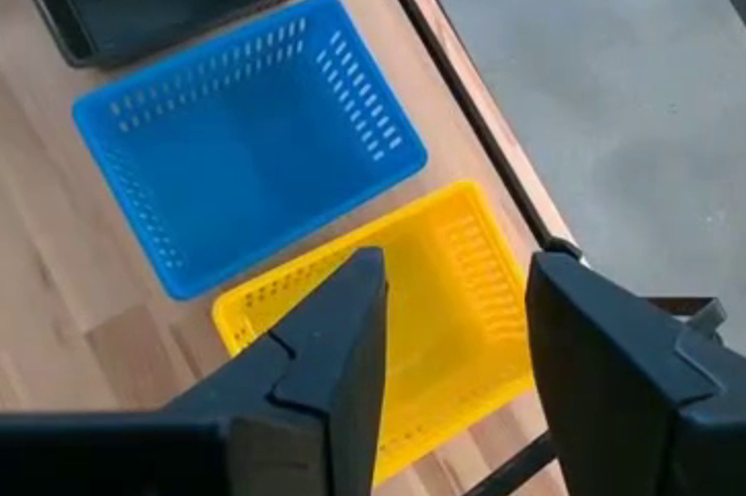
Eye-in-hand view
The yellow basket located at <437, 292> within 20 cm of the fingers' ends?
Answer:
no
